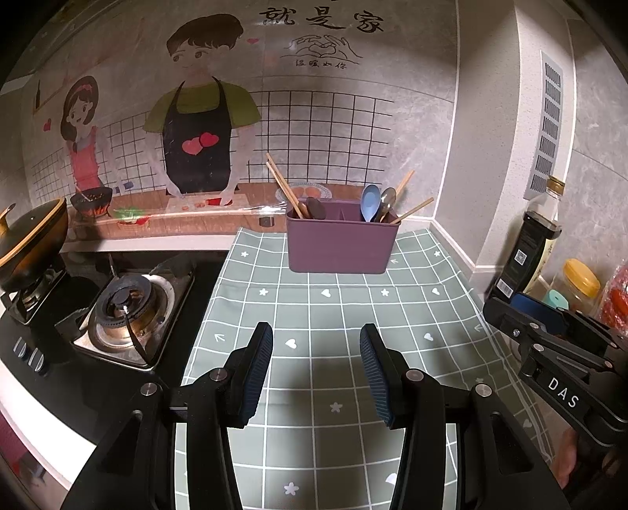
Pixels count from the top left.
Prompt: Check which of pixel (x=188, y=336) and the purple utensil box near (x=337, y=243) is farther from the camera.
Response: The purple utensil box near (x=337, y=243) sits farther back.

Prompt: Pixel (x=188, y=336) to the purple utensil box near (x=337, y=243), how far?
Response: roughly 0.27 m

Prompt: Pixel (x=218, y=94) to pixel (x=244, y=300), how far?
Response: About 0.40 m, straight-line.

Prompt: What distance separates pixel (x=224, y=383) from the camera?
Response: Roughly 0.07 m.

